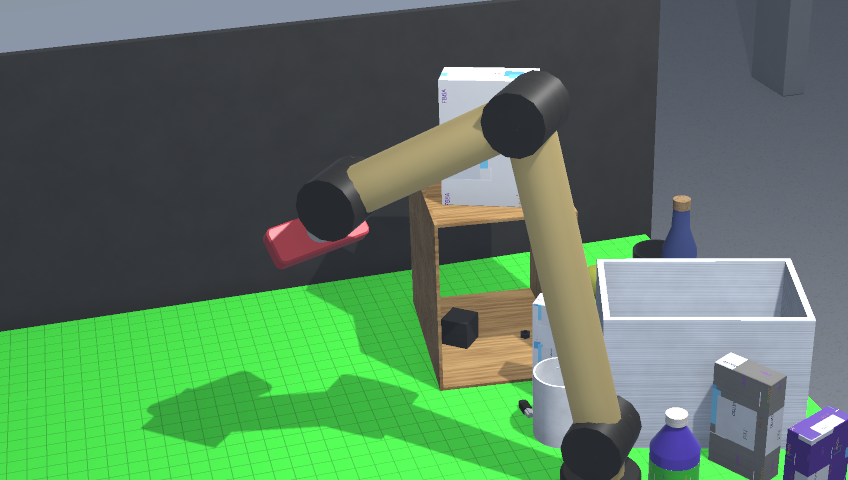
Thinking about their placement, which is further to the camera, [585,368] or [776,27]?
[776,27]

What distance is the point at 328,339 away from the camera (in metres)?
2.349

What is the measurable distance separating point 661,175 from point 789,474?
2899 millimetres

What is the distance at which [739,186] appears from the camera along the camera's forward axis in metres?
4.472

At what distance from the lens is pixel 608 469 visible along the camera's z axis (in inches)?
72.47

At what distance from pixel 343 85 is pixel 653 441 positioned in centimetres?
92.5

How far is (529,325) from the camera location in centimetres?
235.8

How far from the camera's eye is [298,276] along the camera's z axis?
252.8 centimetres

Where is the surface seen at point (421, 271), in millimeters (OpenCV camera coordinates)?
(-4, 54, 2284)

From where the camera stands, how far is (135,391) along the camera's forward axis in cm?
221.4

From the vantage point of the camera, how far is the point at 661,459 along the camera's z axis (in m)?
1.787

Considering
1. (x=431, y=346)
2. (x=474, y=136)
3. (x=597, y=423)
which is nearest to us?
(x=474, y=136)

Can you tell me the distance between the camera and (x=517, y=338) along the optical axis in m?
2.318

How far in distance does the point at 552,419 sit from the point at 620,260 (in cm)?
28.0

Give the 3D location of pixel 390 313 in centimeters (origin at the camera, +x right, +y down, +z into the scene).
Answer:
(-6.1, 13.4, 242.8)

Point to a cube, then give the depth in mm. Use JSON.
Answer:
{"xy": [459, 328], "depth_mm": 2280}

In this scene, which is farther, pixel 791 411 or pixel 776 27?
pixel 776 27

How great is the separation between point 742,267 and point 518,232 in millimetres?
617
